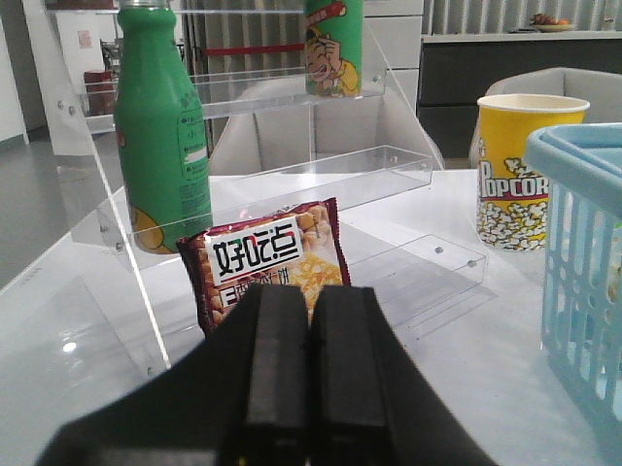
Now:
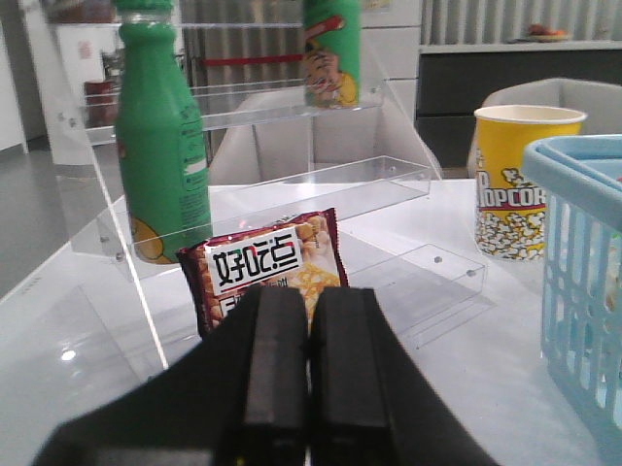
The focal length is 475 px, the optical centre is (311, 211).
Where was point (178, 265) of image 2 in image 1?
[178, 255]
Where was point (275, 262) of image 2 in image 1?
[275, 252]
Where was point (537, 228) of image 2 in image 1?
[539, 218]
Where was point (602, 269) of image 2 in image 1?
[604, 260]
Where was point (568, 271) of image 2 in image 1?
[569, 261]
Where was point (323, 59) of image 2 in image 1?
[324, 47]
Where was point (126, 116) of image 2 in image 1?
[126, 103]
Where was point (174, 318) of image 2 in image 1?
[174, 309]
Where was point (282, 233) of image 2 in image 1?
[282, 223]
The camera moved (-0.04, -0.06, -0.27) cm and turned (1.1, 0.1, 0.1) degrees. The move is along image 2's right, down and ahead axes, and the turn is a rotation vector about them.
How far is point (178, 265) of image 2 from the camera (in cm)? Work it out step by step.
Match in image 1: (178, 255)
Lens distortion: small
Without the rotation = (178, 255) rotated by (-1.1, -0.1, -0.1) degrees = (177, 264)
Parallax in x = 177 − 178 = -1 px, too small to triangulate
Depth by eye ≈ 38.4 cm
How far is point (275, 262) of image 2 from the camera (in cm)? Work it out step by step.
Match in image 1: (275, 252)
Lens distortion: small
Without the rotation = (275, 252) rotated by (-1.1, -0.1, -0.1) degrees = (274, 261)
Parallax in x = 274 − 275 = -1 px, too small to triangulate
Depth by eye ≈ 37.7 cm
